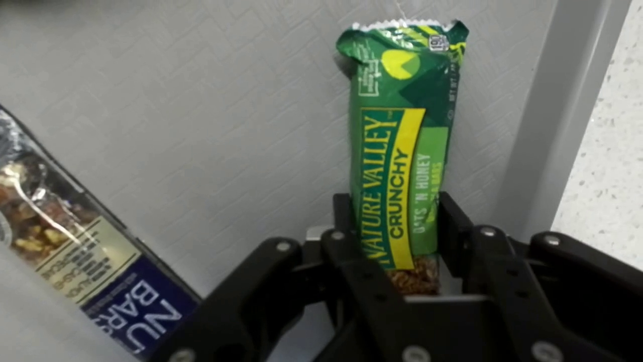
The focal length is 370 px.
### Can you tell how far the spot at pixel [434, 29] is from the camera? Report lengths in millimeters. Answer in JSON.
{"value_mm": 132}

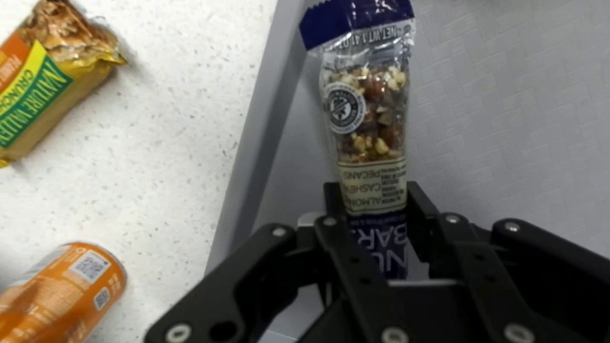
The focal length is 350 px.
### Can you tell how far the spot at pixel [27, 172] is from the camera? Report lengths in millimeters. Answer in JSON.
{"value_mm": 230}

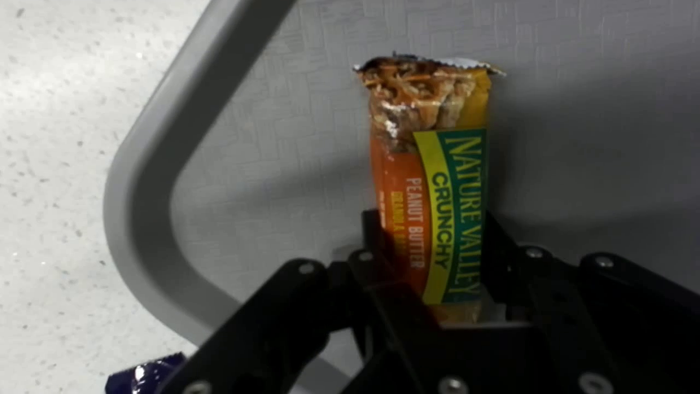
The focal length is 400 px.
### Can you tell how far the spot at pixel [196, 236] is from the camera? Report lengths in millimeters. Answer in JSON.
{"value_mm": 178}

